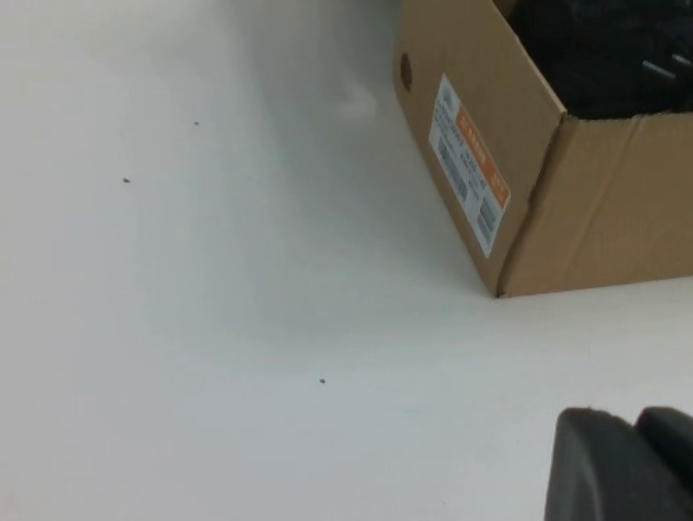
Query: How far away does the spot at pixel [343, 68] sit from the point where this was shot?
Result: Roughly 62.6 centimeters
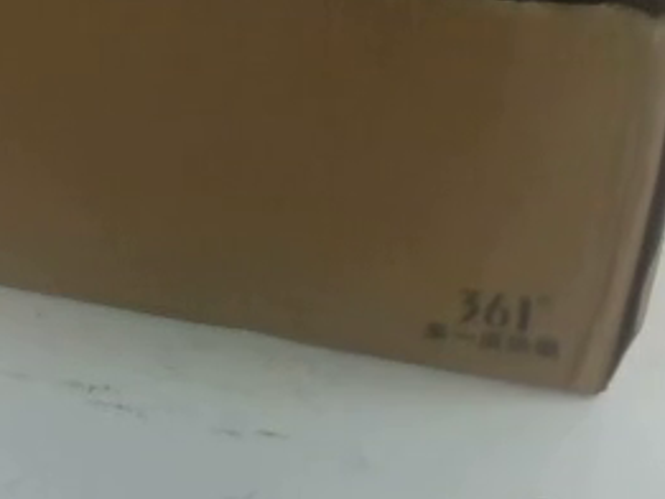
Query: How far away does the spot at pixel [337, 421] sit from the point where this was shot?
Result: Roughly 44.9 centimeters
